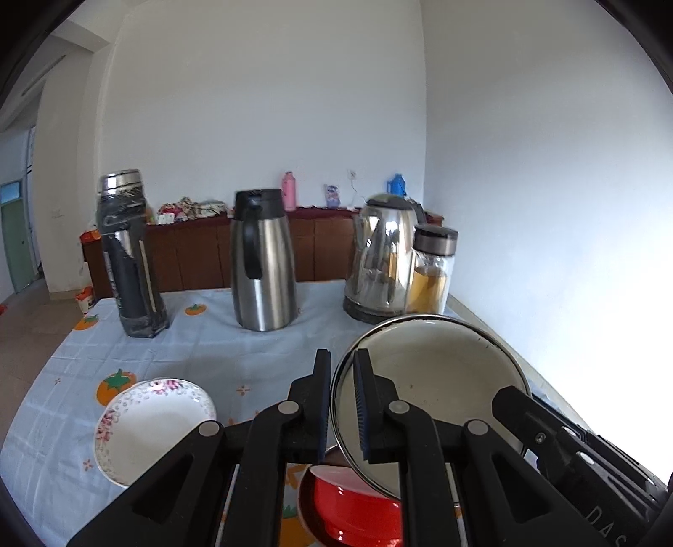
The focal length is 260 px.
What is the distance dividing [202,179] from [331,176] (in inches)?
48.88

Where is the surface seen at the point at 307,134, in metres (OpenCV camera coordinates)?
(-0.292, -1.431, 2.072)

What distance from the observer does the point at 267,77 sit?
1.738 metres

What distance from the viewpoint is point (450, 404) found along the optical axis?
0.427 ft

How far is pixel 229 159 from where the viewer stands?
201.5cm

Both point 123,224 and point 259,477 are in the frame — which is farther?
point 123,224

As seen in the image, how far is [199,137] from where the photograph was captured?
6.065ft

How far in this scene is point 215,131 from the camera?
6.107 feet

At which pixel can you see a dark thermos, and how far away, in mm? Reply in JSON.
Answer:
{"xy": [125, 256], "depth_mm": 347}

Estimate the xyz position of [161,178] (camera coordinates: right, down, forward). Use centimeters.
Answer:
(-173.4, -108.8, 190.7)

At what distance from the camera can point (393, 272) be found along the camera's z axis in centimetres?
48.6

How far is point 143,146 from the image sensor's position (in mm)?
1705

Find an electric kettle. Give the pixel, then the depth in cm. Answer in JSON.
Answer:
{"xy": [382, 261], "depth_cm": 48.2}

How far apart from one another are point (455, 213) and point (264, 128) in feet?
6.205

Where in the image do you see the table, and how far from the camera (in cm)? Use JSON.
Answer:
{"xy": [202, 349], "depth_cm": 40.3}

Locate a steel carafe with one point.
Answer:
(263,261)

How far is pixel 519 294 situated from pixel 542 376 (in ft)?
1.894

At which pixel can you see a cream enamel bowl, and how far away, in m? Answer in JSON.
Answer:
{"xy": [437, 378], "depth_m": 0.140}

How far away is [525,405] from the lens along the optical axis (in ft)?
0.292

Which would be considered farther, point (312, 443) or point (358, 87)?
point (358, 87)

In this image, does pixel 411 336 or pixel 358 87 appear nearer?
pixel 411 336

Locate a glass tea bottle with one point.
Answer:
(430, 269)

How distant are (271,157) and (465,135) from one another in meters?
1.729
